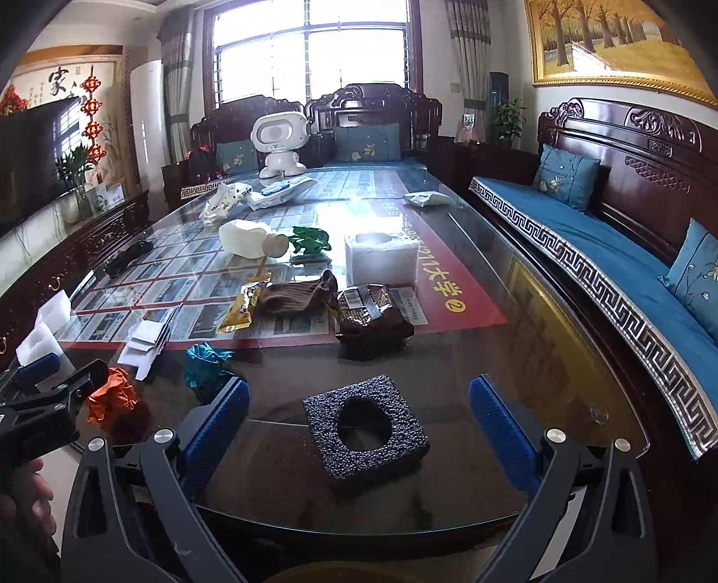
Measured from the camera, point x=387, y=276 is 33 centimetres away.
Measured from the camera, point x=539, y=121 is 132 centimetres away.
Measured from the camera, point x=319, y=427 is 16 centimetres away.
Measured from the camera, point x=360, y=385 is 19 centimetres away.
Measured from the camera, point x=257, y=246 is 40 centimetres away.
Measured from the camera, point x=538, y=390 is 20 centimetres away.
